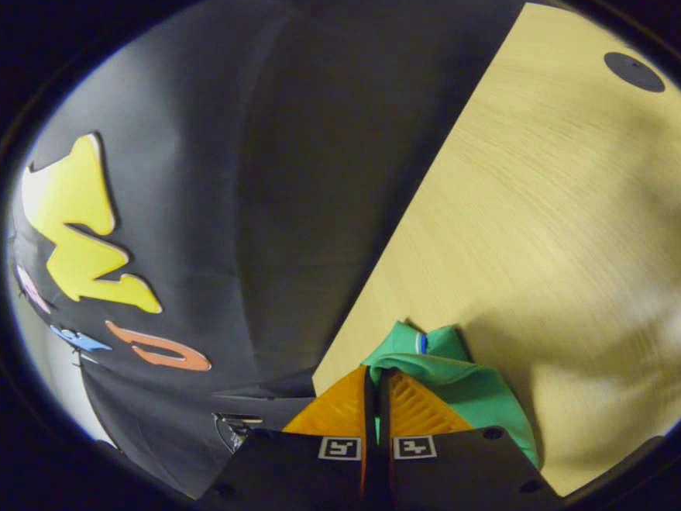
Camera-to-collar seen at (419,340) range?
Answer:
Approximately 0.212 metres
How far into the scene is the spot at (473,326), counting from the camera?
Answer:
Approximately 0.164 metres
Judging by depth only, is the spot at (242,121) nearer to the viewer than the spot at (320,284)?
Answer:
Yes
i need the depth for the spot at (538,274)
Answer:
Approximately 0.115 metres
Can you estimate how far the spot at (473,326) is from the collar seen at (419,340)?
Answer:
Approximately 0.063 metres
How far away does the spot at (423,367) sit from the point where this was shot?
Answer:
Approximately 0.118 metres
The spot at (531,101) is how far from the spot at (411,349)?
Answer:
Approximately 0.270 metres
